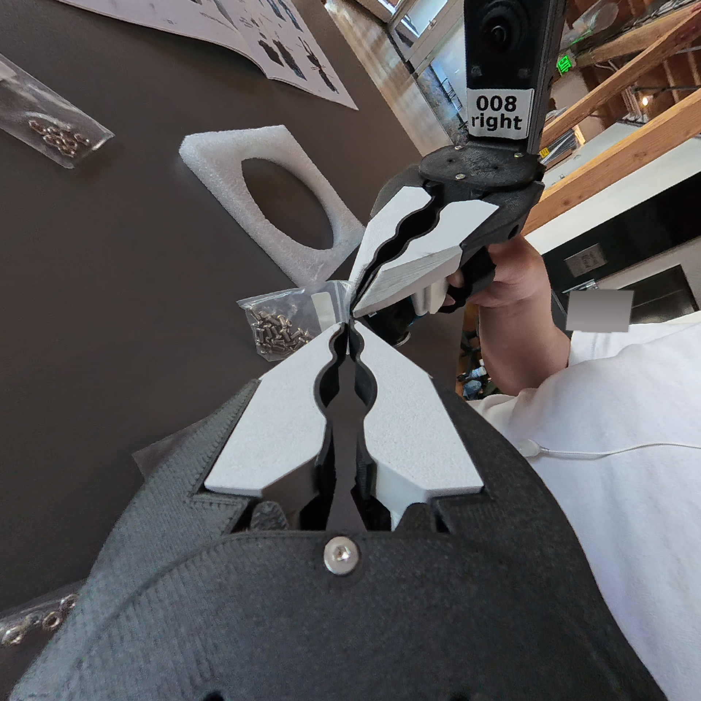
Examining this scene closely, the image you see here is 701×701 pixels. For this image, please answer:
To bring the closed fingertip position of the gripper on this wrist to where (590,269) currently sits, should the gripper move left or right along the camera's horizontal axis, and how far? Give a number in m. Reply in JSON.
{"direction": "right", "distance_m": 3.543}

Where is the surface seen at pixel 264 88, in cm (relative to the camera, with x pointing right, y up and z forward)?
(-8.2, 24.9, 28.0)

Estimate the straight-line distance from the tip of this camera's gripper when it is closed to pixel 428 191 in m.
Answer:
0.107

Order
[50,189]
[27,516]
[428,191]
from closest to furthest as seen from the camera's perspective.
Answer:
1. [27,516]
2. [50,189]
3. [428,191]

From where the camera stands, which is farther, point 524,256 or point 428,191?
point 524,256

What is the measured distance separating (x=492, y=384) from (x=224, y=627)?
3165 millimetres

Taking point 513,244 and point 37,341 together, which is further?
point 513,244

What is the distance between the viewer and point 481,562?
4.9 cm

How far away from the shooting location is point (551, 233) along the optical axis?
4.631 metres

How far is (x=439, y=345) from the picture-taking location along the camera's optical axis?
335mm

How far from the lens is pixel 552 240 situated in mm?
4475

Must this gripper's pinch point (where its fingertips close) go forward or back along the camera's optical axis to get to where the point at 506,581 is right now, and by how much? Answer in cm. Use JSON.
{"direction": "back", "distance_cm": 10.6}

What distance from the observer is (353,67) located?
0.524m

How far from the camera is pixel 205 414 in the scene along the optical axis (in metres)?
0.135

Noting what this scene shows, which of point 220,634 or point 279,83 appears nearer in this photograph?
point 220,634

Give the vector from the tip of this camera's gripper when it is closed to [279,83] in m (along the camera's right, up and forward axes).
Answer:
(-0.073, 0.264, 0.154)

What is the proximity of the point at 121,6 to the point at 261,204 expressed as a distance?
0.143 m

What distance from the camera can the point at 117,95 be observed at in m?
0.165

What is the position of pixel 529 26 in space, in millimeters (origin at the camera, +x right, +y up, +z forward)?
(85, 154, 139)

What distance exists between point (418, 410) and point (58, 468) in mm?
118

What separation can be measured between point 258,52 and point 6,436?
1.241 ft

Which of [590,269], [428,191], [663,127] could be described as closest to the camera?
[428,191]

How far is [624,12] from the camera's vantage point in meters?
4.453

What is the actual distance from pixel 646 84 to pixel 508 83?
7598 millimetres

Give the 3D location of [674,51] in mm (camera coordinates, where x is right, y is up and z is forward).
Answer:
(3180, 2940, 2890)

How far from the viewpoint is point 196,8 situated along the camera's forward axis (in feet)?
0.760

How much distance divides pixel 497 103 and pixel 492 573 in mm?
233
